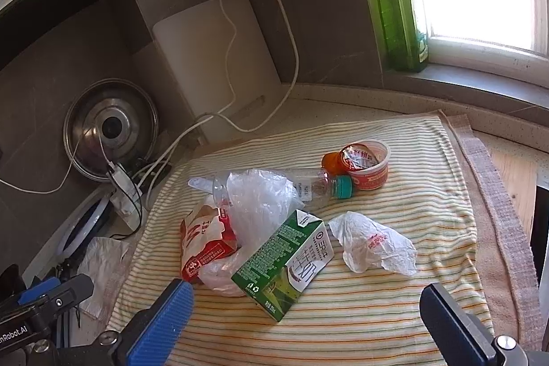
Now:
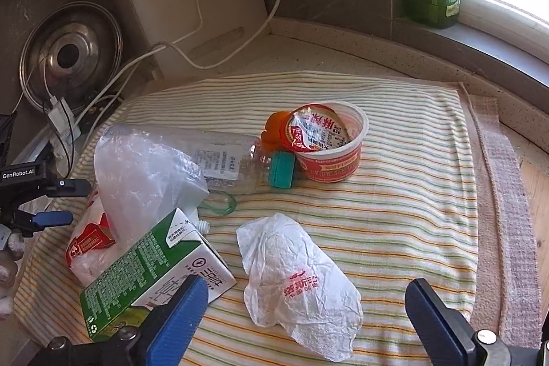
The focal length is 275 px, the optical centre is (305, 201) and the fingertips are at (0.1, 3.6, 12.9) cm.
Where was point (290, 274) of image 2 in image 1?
[369, 237]
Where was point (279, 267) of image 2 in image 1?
[361, 236]
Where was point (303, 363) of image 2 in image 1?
[391, 284]
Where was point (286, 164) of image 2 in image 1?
[347, 182]
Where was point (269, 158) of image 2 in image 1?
[334, 180]
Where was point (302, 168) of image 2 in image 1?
[355, 183]
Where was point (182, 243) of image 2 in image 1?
[310, 224]
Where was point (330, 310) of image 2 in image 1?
[398, 248]
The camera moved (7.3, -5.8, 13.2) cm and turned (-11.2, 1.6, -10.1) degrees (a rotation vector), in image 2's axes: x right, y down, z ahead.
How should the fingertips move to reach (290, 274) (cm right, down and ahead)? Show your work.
Same point in image 1: (369, 237)
Lens distortion: small
With the camera's turn undone = (369, 237) rotated by (11.2, -1.6, 10.1) degrees = (358, 193)
Shift in y = 193 − 274 = -81 px
Pixels from centre = 193 − 201 = -8 px
Depth = (focal length × move down − pixels from centre × move ahead) ÷ shift = (275 × (-5.8) − (-8) × 13.2) ÷ (-81) = (-1595 − (-105.6)) ÷ (-81) = -1489.4 ÷ (-81) = 18.4 cm
Right of the camera = (x − centre x) × depth ÷ focal length = (290 − 305) × 18.4 ÷ 275 = -1.0 cm
Down from the camera = (y − centre y) × depth ÷ focal length = (274 − 201) × 18.4 ÷ 275 = 4.9 cm
Offset = (right, down, depth) − fingertips = (-1.0, 4.9, 18.4) − (0.1, 3.6, 12.9) = (-1.1, 1.3, 5.5) cm
Between the fingers? no
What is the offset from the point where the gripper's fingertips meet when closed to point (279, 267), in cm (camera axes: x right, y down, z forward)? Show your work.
Same point in image 1: (361, 236)
Lens distortion: small
With the camera's turn undone = (361, 236) rotated by (11.2, -1.6, 10.1) degrees = (350, 191)
Shift in y = 191 − 267 = -76 px
Pixels from centre = 191 − 201 = -10 px
Depth = (focal length × move down − pixels from centre × move ahead) ÷ shift = (275 × (-5.8) − (-10) × 13.2) ÷ (-76) = (-1595 − (-132)) ÷ (-76) = -1463 ÷ (-76) = 19.2 cm
Right of the camera ≈ -1.9 cm
Down from the camera ≈ 4.8 cm
Offset = (right, down, depth) − fingertips = (-1.9, 4.8, 19.2) − (0.1, 3.6, 12.9) = (-2.0, 1.2, 6.3) cm
Between the fingers? no
